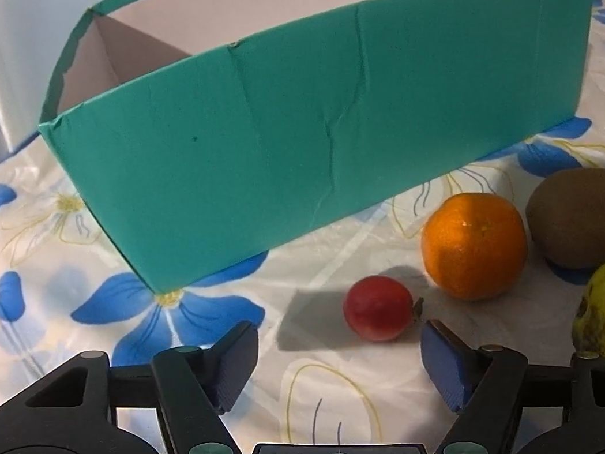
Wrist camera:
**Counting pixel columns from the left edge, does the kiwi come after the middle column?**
Yes.

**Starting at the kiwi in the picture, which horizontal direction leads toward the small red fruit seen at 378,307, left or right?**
Left.

